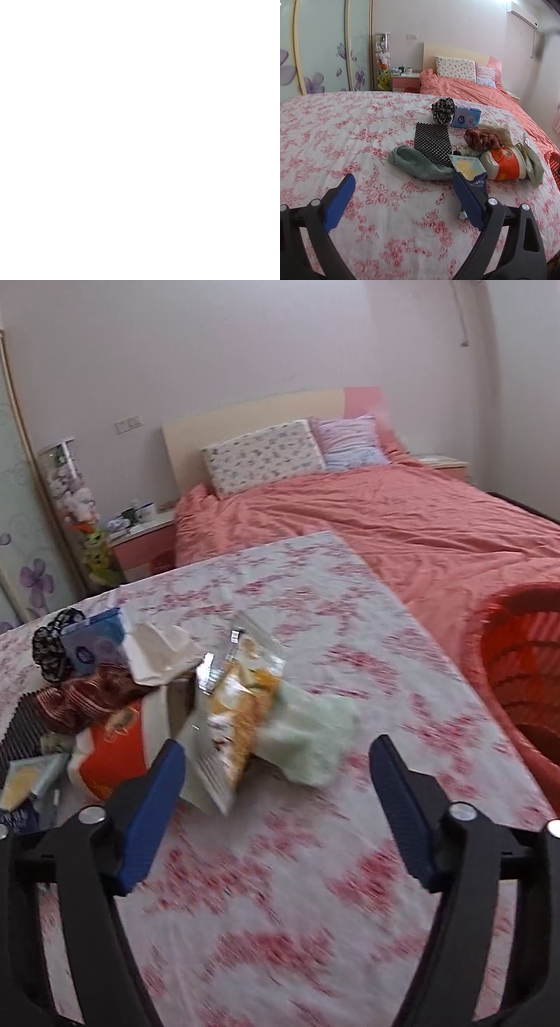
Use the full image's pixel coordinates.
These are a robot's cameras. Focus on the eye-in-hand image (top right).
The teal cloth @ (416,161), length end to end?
10.5 centimeters
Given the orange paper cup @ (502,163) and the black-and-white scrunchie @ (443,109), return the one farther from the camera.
The black-and-white scrunchie
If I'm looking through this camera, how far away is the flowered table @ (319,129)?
29.7 centimeters
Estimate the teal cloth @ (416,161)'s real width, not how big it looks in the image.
3.4 centimeters
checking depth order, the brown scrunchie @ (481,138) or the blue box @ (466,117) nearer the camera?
The brown scrunchie
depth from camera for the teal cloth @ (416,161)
21.0 centimeters
